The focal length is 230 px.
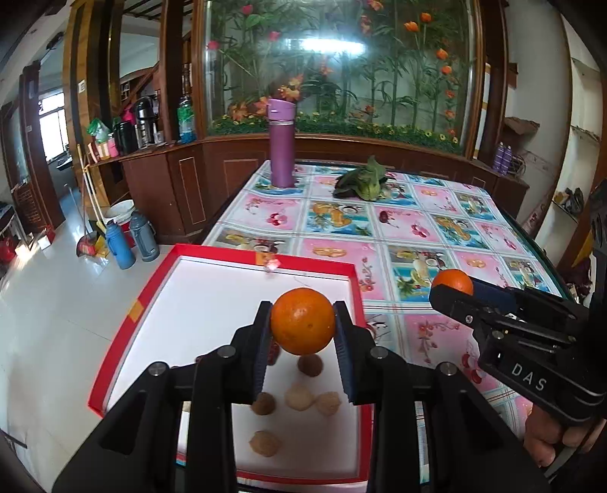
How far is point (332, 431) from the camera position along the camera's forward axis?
16.0cm

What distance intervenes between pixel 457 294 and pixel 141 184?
1.717m

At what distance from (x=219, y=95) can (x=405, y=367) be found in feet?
5.202

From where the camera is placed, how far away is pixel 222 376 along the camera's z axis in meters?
0.065

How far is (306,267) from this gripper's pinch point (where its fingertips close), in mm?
186

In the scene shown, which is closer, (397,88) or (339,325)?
(339,325)

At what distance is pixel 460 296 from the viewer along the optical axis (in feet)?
0.390

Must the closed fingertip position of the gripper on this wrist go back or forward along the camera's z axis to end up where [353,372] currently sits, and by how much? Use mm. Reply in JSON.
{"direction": "back", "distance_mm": 59}

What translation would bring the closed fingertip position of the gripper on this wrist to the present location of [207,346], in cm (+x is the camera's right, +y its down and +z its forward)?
(-9.9, 6.9, 9.0)

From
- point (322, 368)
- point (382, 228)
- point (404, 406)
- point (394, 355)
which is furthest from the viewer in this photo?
point (382, 228)

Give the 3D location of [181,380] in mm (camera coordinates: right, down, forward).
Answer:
(-43, 47, 66)

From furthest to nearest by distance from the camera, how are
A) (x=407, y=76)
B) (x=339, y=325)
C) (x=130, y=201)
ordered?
1. (x=130, y=201)
2. (x=407, y=76)
3. (x=339, y=325)

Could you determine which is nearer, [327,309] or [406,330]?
[327,309]

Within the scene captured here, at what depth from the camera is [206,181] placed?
4.723 ft

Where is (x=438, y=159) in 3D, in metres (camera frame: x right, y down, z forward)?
(0.885, -0.586, 1.232)

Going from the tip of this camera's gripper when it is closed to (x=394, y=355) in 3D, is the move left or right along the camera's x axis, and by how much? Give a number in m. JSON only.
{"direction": "right", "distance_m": 0.035}

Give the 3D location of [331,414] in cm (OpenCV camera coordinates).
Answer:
(2.8, 14.9, 17.2)

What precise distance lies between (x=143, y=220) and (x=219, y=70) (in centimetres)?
109.2

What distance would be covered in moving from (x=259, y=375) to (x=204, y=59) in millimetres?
1617

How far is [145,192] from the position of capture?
1.312 metres

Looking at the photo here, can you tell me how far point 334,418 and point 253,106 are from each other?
1.457 m

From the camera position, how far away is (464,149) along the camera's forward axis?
3.960 ft

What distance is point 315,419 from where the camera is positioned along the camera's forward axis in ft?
0.557

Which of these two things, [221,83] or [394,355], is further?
[221,83]

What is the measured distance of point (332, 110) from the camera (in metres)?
1.227

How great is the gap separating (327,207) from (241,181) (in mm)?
1096

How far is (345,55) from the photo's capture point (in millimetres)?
989
